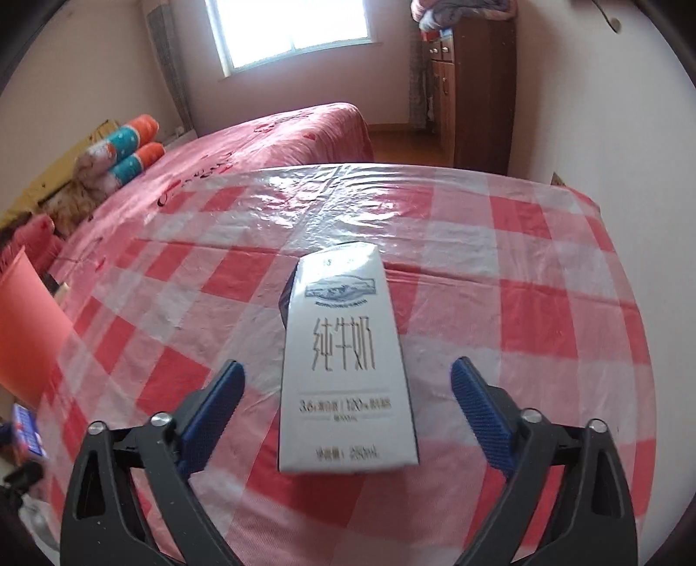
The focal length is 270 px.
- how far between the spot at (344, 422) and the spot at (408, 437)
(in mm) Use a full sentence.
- A straight line from the spot at (344, 422) to the spot at (408, 437) would be 26 mm long.
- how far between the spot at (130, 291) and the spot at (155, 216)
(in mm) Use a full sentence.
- A straight line from the spot at (130, 291) to the spot at (155, 216) would be 168 mm long.
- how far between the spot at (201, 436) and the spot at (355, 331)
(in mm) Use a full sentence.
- A straight line from the spot at (201, 436) to the spot at (355, 331) would be 80 mm long.
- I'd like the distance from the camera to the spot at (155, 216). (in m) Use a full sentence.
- Measured from the camera, the spot at (155, 216) is 0.329 m away.
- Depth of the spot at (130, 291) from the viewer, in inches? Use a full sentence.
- The distance from the camera to the spot at (130, 291) is 8.8 in.
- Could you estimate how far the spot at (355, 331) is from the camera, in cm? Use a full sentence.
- The camera is separated from the spot at (355, 331) by 12.3 cm.
